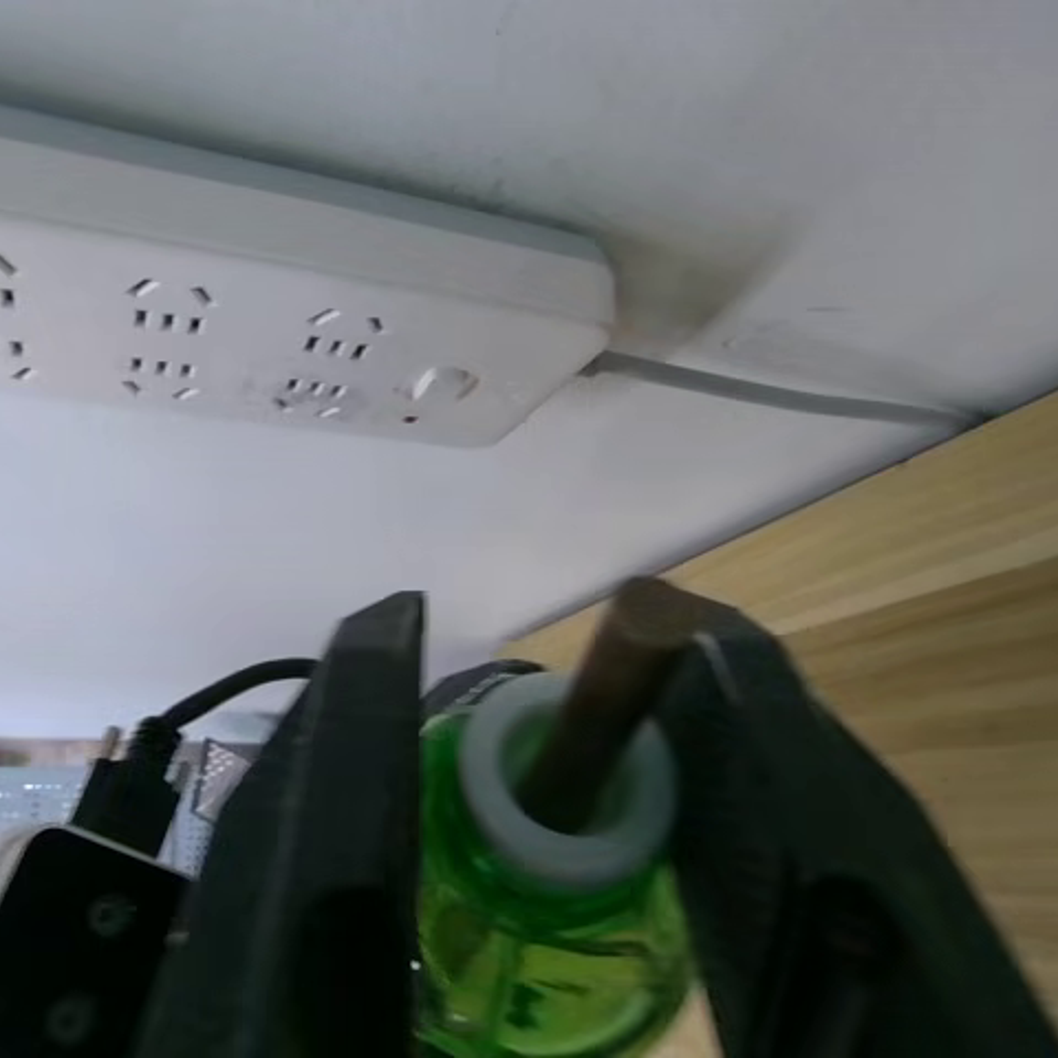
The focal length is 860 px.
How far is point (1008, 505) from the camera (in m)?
0.291
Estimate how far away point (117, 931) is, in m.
0.162
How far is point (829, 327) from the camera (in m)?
0.257
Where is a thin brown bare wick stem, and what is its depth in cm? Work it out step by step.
Pixel: (598, 704)
Endpoints: (548, 824), (667, 586)
Apparent span = √((667 − 548)² + (824 − 586)²) = 266 px
Actual span ≈ 2.5 cm
Depth = focal length × actual span / apparent span = 860 × 2.5 / 266 = 8.1 cm
